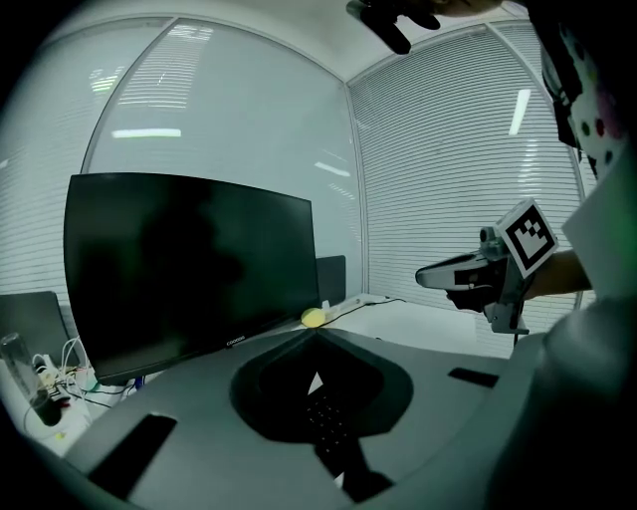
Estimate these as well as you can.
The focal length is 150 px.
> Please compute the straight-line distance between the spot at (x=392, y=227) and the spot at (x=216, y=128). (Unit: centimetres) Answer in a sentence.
A straight line from the spot at (x=392, y=227) to the spot at (x=216, y=128) would be 92.7 cm long.
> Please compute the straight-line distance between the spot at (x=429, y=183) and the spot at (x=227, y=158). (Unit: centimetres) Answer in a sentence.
A straight line from the spot at (x=429, y=183) to the spot at (x=227, y=158) would be 88.6 cm long.
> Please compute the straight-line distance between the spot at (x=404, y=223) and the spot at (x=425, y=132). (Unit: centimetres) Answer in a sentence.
A straight line from the spot at (x=404, y=223) to the spot at (x=425, y=132) would be 51.3 cm long.
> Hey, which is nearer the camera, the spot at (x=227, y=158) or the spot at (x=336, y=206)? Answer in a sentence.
The spot at (x=227, y=158) and the spot at (x=336, y=206) differ in depth, and the closer of them is the spot at (x=227, y=158).
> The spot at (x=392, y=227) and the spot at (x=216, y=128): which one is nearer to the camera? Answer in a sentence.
In this photo, of the spot at (x=392, y=227) and the spot at (x=216, y=128), the one closer to the camera is the spot at (x=216, y=128).
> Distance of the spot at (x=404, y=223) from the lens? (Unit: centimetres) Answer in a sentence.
The spot at (x=404, y=223) appears at a camera distance of 72.5 cm.
